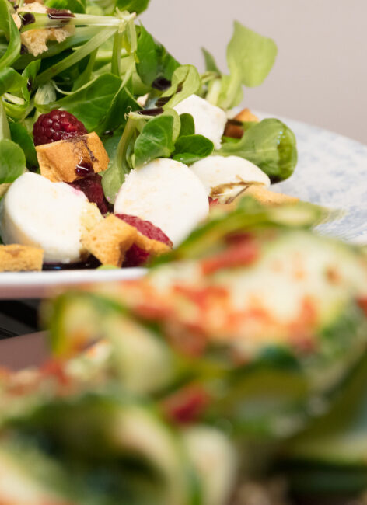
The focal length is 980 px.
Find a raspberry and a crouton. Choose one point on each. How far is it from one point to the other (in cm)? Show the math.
Raspberry: pixel (148, 232), depth ≈ 31.5 cm
Crouton: pixel (118, 241), depth ≈ 29.7 cm
Difference across the image ≈ 0.9 cm
Depth difference = 31.5 − 29.7 = 1.8 cm
Total distance = √(difference across the image² + depth difference²) = √(0.9² + 1.8²) = 2.0 cm
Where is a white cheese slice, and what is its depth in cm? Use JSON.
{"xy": [164, 197], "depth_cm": 33.5}
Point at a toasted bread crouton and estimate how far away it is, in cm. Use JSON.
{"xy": [259, 196], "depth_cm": 34.3}
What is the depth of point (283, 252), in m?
0.175
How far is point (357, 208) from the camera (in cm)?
36.3
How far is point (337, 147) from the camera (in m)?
0.420
